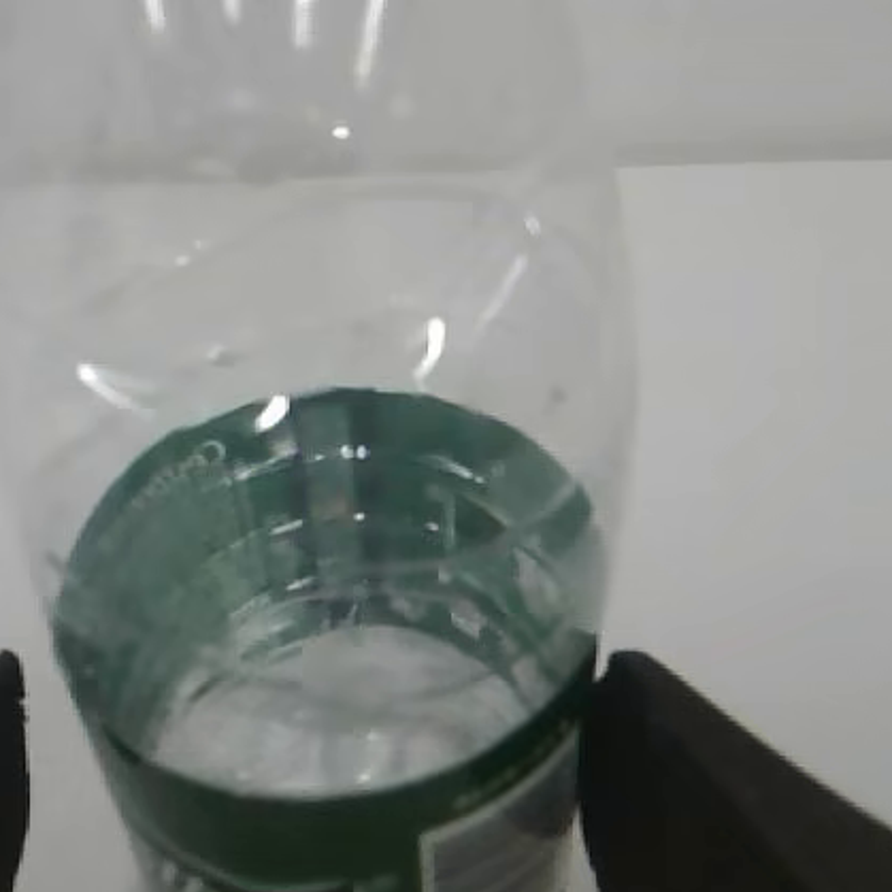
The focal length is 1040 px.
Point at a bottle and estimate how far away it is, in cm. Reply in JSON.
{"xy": [305, 309], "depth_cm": 30.6}
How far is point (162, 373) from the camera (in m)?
0.286
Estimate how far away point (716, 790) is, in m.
0.086
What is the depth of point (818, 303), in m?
0.280
